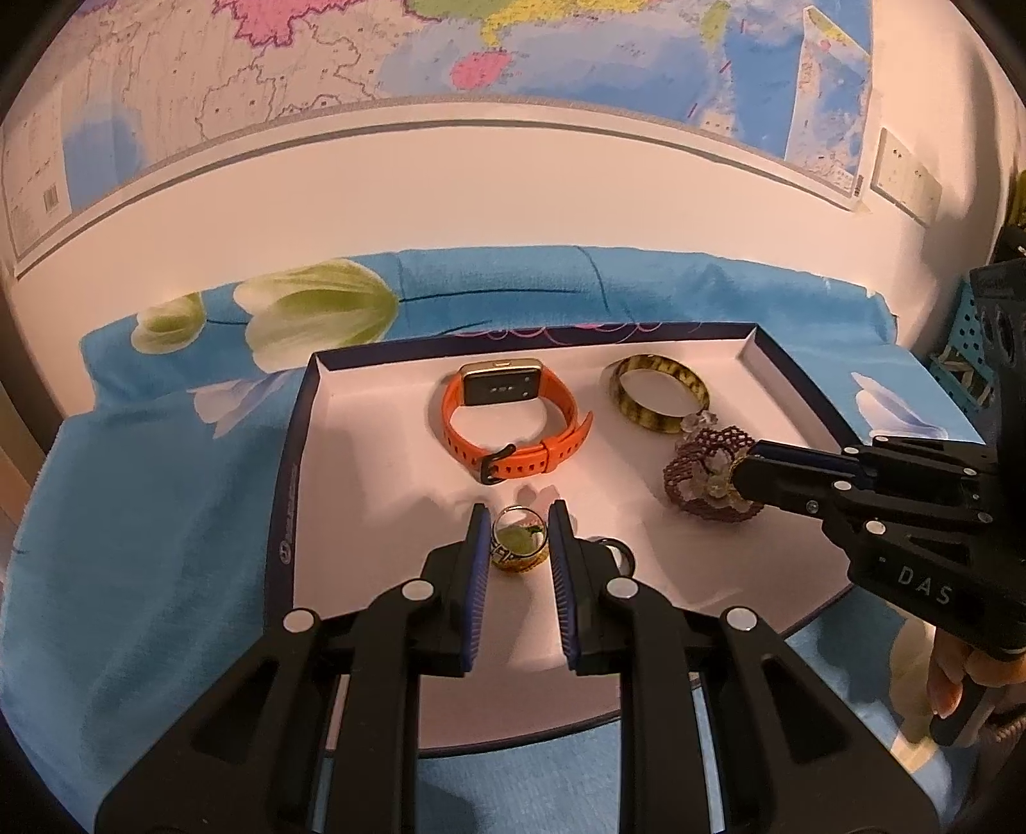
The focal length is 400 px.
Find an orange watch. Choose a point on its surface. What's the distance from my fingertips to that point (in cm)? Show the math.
Where the fingertips would meet: at (515, 516), depth ~ 13.1 cm
Orange watch: at (507, 380), depth ~ 20.0 cm
Ahead = object depth - fingertip depth = 20.0 - 13.1 = 6.9 cm
Right of the fingertips ~ -0.4 cm
Down from the fingertips ~ -5.1 cm
Total distance = sqrt(ahead**2 + right**2 + down**2) = sqrt(6.9**2 + (-0.4)**2 + (-5.1)**2) = 8.6 cm
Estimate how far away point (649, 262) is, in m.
0.286
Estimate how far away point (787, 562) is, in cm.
14.8
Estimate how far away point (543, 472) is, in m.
0.179
